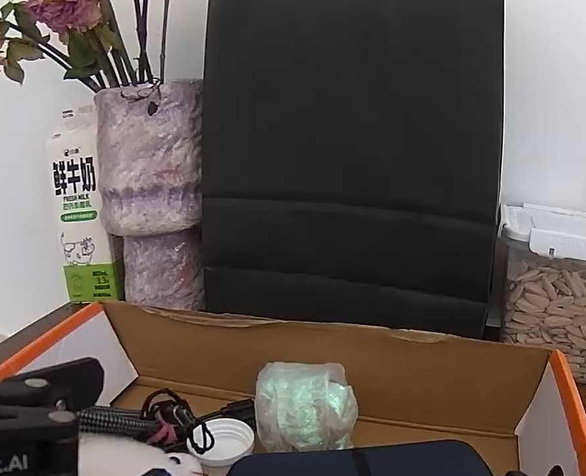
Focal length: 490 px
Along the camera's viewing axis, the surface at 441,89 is 13.2 in out.
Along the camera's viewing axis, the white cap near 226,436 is 11.0 in out.
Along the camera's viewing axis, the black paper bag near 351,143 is 15.0 in out.
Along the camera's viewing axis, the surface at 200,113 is 18.3 in out.
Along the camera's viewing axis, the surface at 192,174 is 18.4 in out.
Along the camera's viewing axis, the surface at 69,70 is 17.6 in out.
